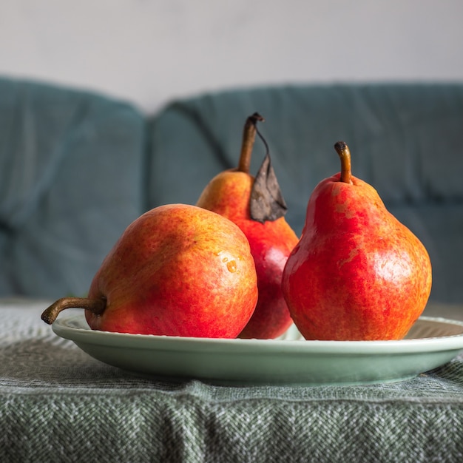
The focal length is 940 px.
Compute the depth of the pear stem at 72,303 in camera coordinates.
462 millimetres

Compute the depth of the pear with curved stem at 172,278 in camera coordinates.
451 millimetres

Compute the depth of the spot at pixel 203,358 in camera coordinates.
415 millimetres

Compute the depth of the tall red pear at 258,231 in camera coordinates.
530 millimetres

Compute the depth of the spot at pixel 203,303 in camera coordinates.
450 millimetres

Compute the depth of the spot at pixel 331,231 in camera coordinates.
483 millimetres

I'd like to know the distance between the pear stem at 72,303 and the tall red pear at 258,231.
121 millimetres

